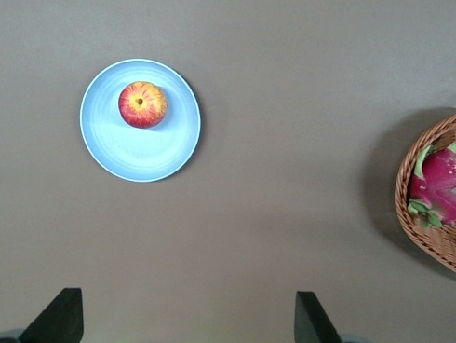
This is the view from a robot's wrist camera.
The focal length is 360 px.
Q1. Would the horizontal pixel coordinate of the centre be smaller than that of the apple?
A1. no

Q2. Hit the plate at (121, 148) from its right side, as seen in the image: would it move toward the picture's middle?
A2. no

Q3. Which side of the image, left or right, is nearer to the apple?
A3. left

